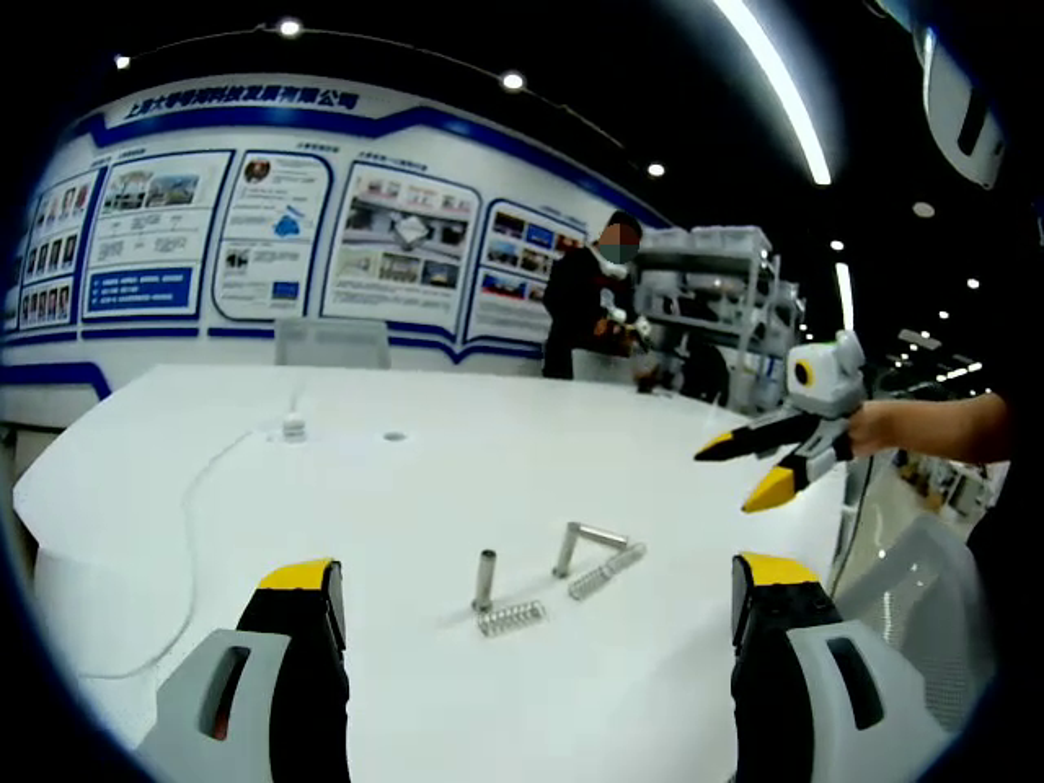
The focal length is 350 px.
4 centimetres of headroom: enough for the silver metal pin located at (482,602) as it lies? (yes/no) No
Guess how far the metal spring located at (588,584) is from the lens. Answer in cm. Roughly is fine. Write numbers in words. Twenty-eight centimetres
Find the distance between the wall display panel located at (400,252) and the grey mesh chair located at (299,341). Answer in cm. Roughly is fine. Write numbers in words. One hundred thirty-two centimetres
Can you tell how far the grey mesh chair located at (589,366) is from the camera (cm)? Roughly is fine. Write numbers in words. One hundred fifty-nine centimetres
